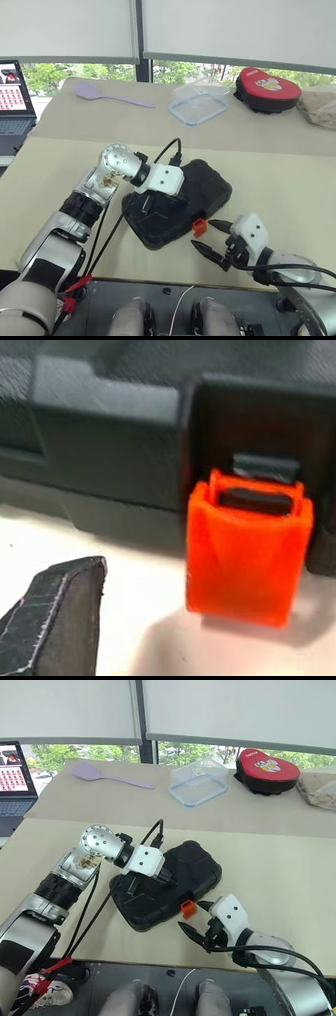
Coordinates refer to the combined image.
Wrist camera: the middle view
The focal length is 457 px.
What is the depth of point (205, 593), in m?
0.111
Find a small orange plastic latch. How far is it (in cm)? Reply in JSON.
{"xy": [246, 551], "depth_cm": 10.0}
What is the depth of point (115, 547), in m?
0.145
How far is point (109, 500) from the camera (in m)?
0.116
